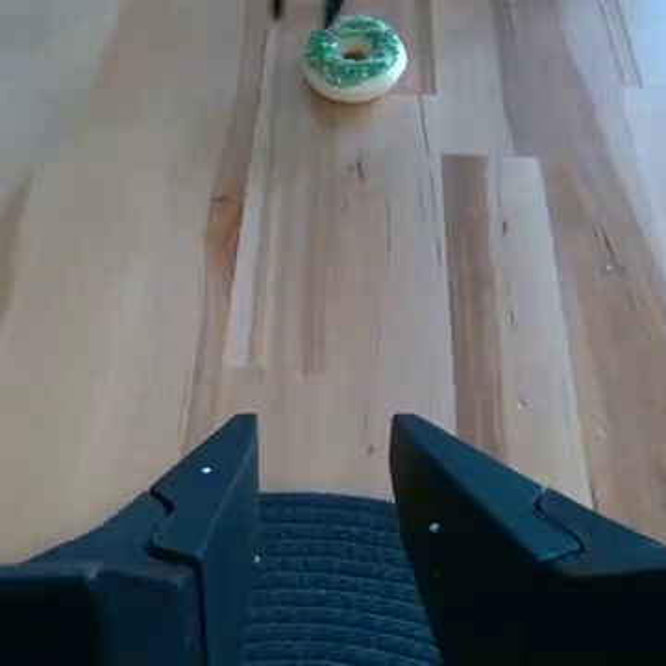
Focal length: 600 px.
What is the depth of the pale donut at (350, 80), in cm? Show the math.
Real size ≈ 4.8 cm
Edges: (308, 82), (398, 37)
Size in the image = √((398 - 308)² + (82 - 37)²) = 101 px
Distance = focal length · real size / size in the image = 600 · 4.8 / 101 = 28.5 cm
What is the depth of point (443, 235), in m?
0.253
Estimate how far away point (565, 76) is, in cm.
29.4
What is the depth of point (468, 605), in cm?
7.4
